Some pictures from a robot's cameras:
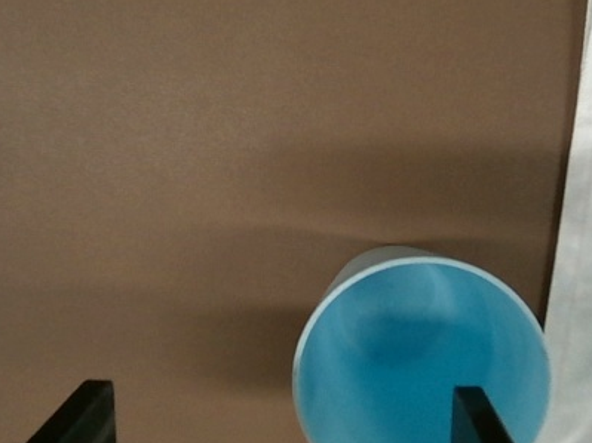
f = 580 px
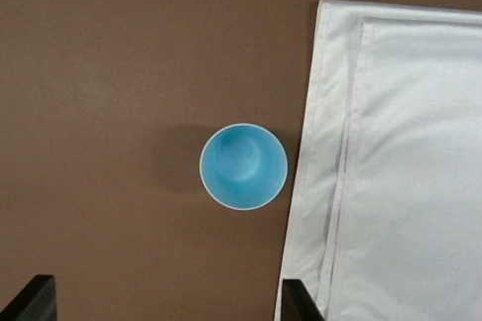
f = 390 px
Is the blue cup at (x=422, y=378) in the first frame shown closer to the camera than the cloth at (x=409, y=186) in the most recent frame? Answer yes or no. yes
